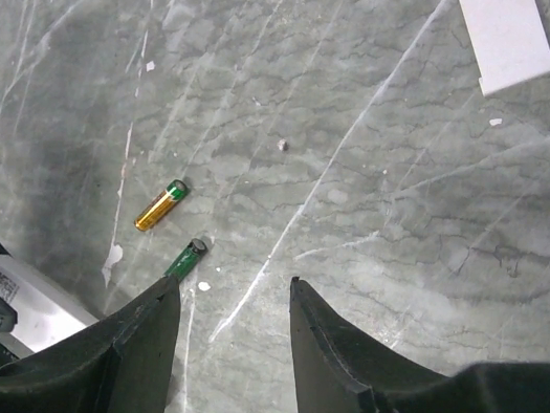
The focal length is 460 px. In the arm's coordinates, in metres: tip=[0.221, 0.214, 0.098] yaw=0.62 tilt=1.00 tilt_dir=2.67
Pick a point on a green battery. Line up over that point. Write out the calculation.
Green battery: pixel (194, 253)
Spot straight below the gripper: (343, 265)
Gap right in the image: about -0.088 m
Gap up in the image: about 0.002 m
Image right, in the arm's axes = (cos(yaw), sin(yaw)) = (cos(0.62), sin(0.62)) = (0.814, 0.581)
Image up, in the arm's axes = (-sin(yaw), cos(yaw)) = (-0.581, 0.814)
Move = gap right * image right + gap up * image up = -0.088 * (0.814, 0.581) + 0.002 * (-0.581, 0.814) = (-0.073, -0.049) m
Target = tip + move = (0.221, 0.214) + (-0.073, -0.049) = (0.148, 0.165) m
Distance to move = sqrt((-0.073)^2 + (-0.049)^2) = 0.088 m
Lined up to begin with (within 0.02 m)? 0.088 >= 0.02, so no
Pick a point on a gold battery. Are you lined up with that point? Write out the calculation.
Gold battery: pixel (175, 191)
Spot straight below the gripper: (343, 265)
Gap right in the image: about -0.101 m
Gap up in the image: about 0.038 m
Image right, in the arm's axes = (cos(yaw), sin(yaw)) = (cos(0.62), sin(0.62)) = (0.814, 0.581)
Image up, in the arm's axes = (-sin(yaw), cos(yaw)) = (-0.581, 0.814)
Move = gap right * image right + gap up * image up = -0.101 * (0.814, 0.581) + 0.038 * (-0.581, 0.814) = (-0.104, -0.028) m
Target = tip + move = (0.221, 0.214) + (-0.104, -0.028) = (0.117, 0.186) m
Distance to move = sqrt((-0.104)^2 + (-0.028)^2) = 0.108 m
Lined up (within 0.02 m)? 0.108 >= 0.02, so no
